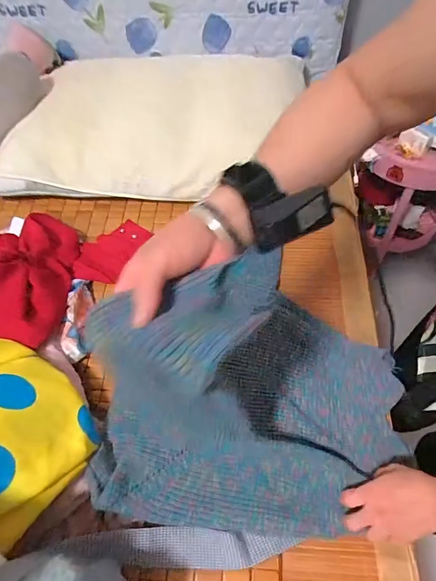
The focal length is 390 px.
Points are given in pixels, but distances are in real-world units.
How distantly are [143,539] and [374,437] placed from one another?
347 millimetres

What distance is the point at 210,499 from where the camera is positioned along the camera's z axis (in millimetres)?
509

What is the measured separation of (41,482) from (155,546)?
6.50 inches

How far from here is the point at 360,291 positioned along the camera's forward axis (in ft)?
2.847

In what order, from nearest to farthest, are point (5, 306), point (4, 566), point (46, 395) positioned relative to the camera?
1. point (4, 566)
2. point (46, 395)
3. point (5, 306)

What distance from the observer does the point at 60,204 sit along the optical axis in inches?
32.63

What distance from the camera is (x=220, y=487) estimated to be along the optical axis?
1.698 feet

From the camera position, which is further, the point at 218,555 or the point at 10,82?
the point at 10,82

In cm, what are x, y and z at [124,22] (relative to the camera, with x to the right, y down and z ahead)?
(-21.7, -62.1, 89.8)

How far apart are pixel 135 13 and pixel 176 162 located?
39.8 centimetres

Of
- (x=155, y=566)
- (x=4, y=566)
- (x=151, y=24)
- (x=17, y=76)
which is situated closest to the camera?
(x=4, y=566)

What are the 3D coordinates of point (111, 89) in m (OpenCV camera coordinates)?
(-0.214, -0.404, 0.779)

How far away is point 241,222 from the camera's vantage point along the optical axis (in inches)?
11.94

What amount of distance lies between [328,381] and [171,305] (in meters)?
0.394

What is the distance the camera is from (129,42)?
0.935 m

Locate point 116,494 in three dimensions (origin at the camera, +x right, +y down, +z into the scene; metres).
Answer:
(-0.134, 0.270, 0.509)

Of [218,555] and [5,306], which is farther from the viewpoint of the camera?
[5,306]

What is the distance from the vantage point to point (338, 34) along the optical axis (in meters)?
0.934

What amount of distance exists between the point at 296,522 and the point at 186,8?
1.010 meters

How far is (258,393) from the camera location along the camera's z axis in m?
0.588

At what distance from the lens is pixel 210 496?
51.1 centimetres

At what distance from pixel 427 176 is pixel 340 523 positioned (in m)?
0.803

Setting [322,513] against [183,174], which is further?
[183,174]
